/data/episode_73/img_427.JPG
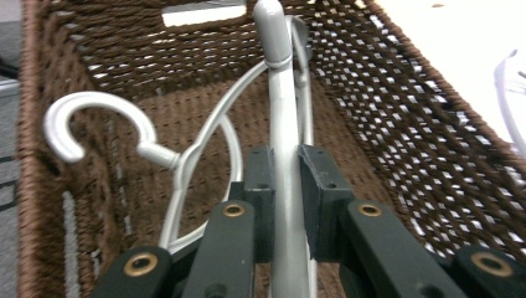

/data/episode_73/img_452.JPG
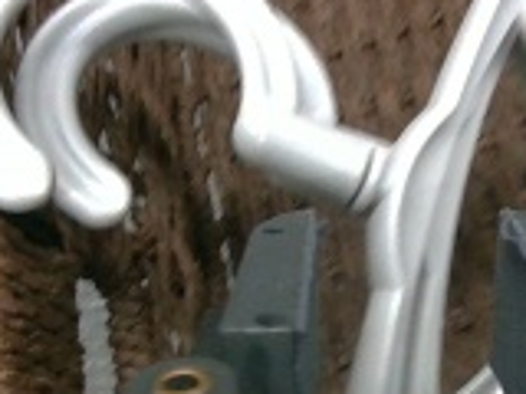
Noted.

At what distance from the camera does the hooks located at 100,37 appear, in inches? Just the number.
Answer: 5.9
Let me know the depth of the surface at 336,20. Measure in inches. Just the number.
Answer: 9.7
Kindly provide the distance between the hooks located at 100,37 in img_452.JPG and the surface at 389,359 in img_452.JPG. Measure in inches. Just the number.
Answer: 3.4
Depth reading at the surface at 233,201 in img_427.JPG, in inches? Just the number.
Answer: 2.9
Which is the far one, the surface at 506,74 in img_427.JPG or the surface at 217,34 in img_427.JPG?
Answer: surface at 506,74 in img_427.JPG
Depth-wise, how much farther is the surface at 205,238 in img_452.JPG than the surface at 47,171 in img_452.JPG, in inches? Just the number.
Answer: 3.7
